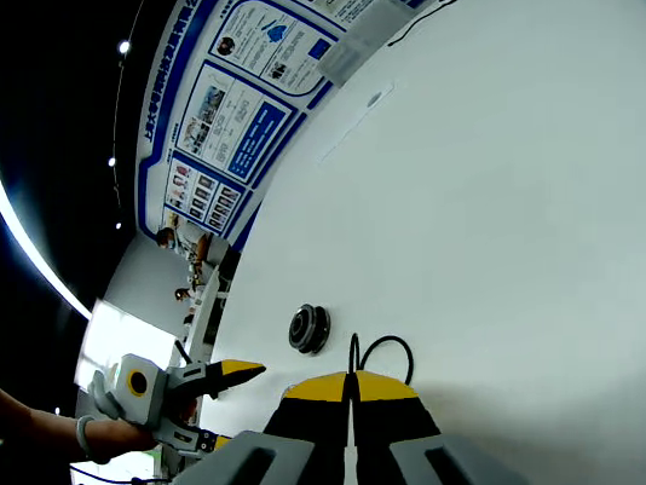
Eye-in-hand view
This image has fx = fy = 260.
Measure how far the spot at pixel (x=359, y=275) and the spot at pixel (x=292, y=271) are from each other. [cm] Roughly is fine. Around 16 cm.
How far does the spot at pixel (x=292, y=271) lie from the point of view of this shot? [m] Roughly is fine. Estimated at 0.35 m.
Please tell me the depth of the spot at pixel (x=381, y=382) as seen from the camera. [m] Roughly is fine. Roughly 0.09 m.
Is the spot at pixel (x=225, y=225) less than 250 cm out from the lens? no
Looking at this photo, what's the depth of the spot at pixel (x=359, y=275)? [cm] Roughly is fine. The depth is 21 cm.
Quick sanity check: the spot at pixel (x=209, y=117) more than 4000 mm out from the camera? no
